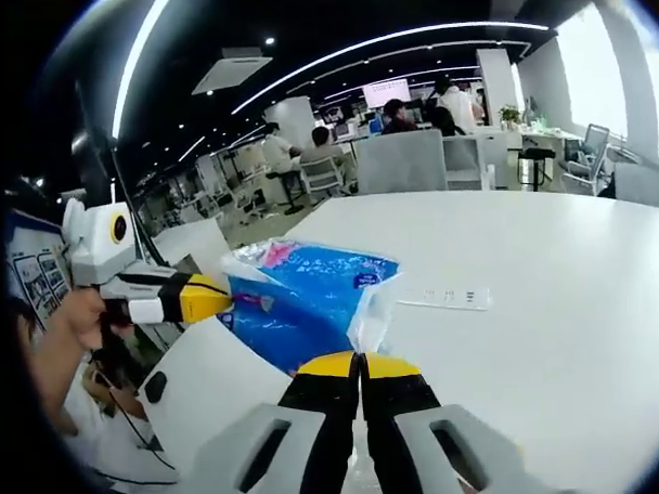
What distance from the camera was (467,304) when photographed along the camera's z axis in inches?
14.39

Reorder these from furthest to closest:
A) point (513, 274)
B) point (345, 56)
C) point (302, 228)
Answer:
point (345, 56) → point (302, 228) → point (513, 274)

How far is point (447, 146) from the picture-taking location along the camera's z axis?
4.643 feet

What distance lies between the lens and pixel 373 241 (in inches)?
26.57

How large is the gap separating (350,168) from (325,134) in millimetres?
776

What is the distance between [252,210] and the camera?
4.42 m

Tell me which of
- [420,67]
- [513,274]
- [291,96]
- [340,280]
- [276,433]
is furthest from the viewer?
[291,96]

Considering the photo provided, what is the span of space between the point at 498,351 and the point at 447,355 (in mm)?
87

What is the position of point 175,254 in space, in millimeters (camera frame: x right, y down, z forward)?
(-1322, 54, 1629)

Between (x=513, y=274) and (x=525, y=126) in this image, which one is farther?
(x=525, y=126)

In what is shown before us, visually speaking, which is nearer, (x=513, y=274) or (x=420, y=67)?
(x=513, y=274)

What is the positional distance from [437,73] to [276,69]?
363.9 centimetres

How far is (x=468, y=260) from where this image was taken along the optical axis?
462mm

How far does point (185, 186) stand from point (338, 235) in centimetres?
578.6

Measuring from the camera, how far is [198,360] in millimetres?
460

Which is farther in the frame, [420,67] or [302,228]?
[420,67]

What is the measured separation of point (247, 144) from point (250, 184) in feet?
3.95

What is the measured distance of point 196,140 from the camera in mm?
4778

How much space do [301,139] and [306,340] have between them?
5.55 metres

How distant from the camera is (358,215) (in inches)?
34.68

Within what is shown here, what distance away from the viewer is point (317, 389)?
0.247ft

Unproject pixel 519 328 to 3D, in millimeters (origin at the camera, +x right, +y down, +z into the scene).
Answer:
(318, 141, 271)

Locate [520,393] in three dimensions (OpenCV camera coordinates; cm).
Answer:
(26.0, 21.0, 18.5)
